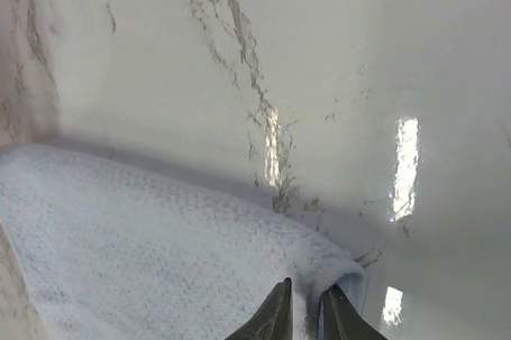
Query: left or right of the jaws: the towel at column 147, row 267
Result: Left.
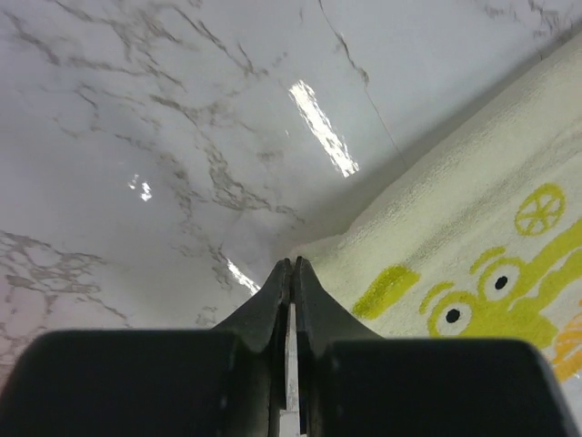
Query: left or right of the jaws: the towel at column 473, row 209
Result: Right.
